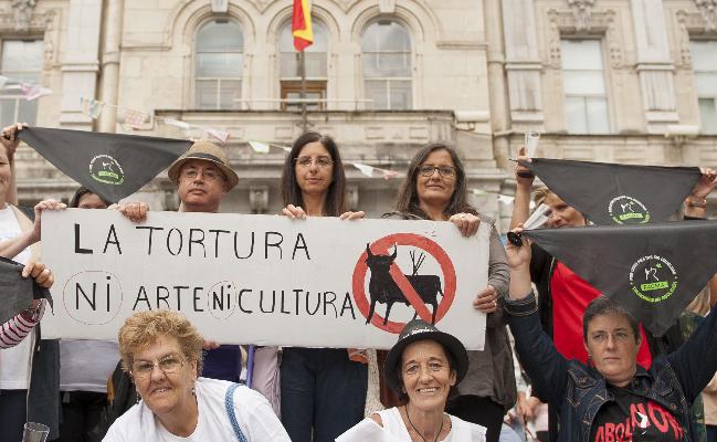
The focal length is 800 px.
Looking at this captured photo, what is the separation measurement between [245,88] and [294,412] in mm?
13099

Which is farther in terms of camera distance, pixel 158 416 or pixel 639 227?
pixel 639 227

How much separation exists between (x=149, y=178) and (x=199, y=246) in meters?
1.36

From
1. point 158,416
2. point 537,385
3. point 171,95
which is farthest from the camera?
point 171,95

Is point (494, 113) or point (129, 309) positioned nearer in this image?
point (129, 309)

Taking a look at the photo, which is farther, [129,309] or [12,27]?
[12,27]

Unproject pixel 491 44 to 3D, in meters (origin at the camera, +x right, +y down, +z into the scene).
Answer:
(2.88, -3.88, 17.77)

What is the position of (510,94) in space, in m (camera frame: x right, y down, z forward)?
(3.25, -2.74, 17.49)

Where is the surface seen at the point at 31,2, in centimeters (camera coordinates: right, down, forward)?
(-740, -494, 1739)

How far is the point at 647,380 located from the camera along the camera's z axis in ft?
12.9

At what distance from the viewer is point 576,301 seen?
500 cm

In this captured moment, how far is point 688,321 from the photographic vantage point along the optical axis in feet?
18.4

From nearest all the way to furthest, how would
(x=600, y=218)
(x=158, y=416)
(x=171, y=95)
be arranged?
(x=158, y=416)
(x=600, y=218)
(x=171, y=95)

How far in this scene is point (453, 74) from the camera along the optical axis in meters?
17.1

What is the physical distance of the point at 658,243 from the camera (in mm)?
4418

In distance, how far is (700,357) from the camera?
13.3ft

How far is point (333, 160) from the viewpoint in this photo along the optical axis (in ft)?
16.7

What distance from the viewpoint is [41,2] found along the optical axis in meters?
17.6

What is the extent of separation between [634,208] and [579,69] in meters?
13.9

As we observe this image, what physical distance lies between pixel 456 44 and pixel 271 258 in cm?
1332

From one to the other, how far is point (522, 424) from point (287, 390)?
6603mm

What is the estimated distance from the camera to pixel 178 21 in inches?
672

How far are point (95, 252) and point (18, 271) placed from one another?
109 centimetres
